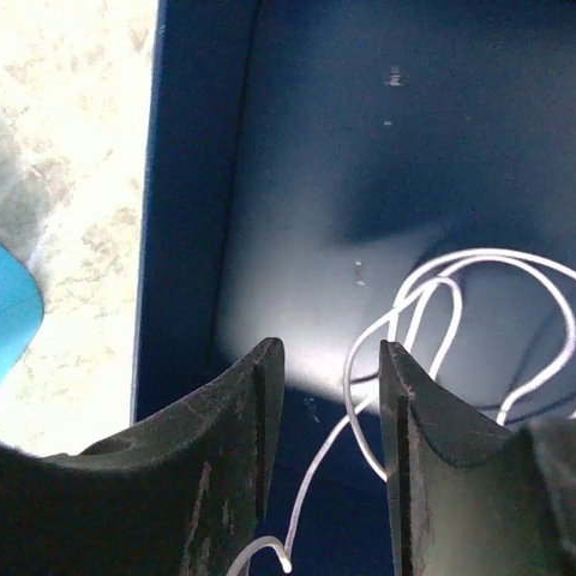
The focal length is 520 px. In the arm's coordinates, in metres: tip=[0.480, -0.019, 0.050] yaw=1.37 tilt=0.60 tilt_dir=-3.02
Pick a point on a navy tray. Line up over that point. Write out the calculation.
Navy tray: at (195, 180)
Going straight down, the gripper lands at: (359, 305)
Gap right in the picture ~ -0.040 m
Gap up in the picture ~ 0.047 m
Picture right, in the arm's axes = (cos(yaw), sin(yaw)) = (cos(1.37), sin(1.37)) = (0.199, 0.980)
Picture up, in the arm's axes = (-sin(yaw), cos(yaw)) = (-0.980, 0.199)
Move = gap right * picture right + gap up * picture up = -0.040 * (0.199, 0.980) + 0.047 * (-0.980, 0.199) = (-0.054, -0.030) m
Target = tip + move = (0.480, -0.019) + (-0.054, -0.030) = (0.426, -0.049) m
Length of the move = sqrt((-0.054)**2 + (-0.030)**2) = 0.062 m
Already lined up (within 0.02 m)? 0.062 >= 0.02, so no
